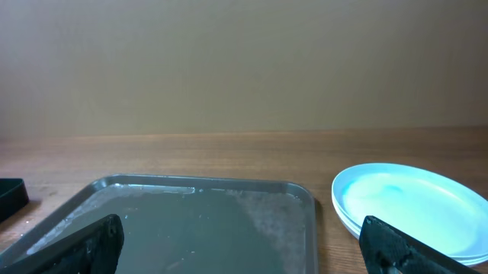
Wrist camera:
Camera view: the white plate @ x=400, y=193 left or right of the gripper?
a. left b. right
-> b. right
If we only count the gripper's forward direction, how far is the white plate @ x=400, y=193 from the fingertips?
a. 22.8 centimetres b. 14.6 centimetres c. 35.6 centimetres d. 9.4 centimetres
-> a. 22.8 centimetres
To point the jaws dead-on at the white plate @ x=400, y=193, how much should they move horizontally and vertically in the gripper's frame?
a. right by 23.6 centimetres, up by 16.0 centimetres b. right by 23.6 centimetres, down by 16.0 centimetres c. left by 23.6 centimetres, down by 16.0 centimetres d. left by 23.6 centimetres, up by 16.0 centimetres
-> b. right by 23.6 centimetres, down by 16.0 centimetres
